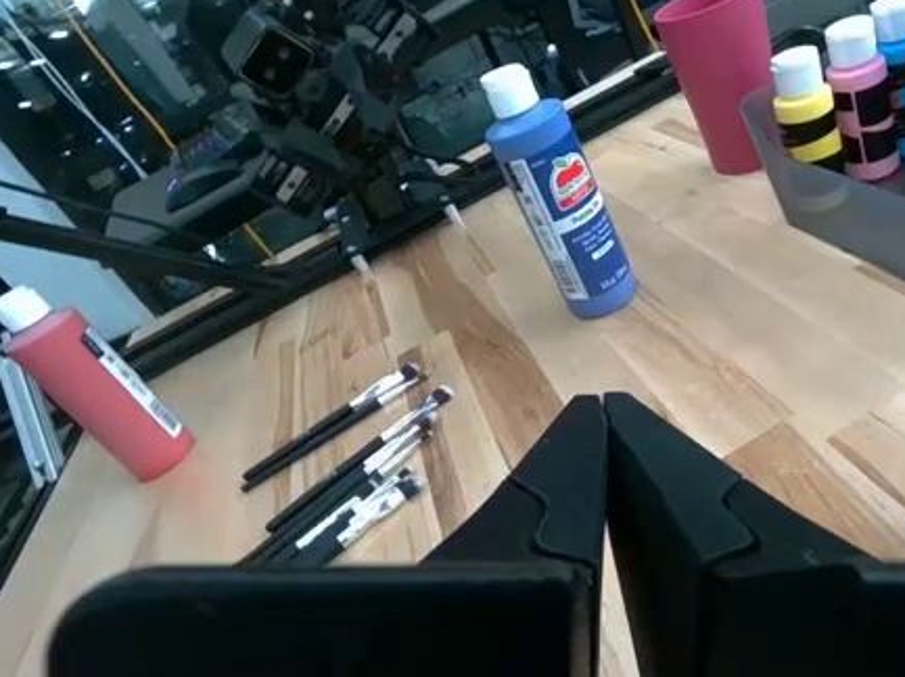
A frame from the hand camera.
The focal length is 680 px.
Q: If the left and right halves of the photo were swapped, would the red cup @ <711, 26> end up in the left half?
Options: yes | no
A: yes
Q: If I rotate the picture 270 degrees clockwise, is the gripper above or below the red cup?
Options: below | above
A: below
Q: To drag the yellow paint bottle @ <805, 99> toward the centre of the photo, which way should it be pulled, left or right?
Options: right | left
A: left
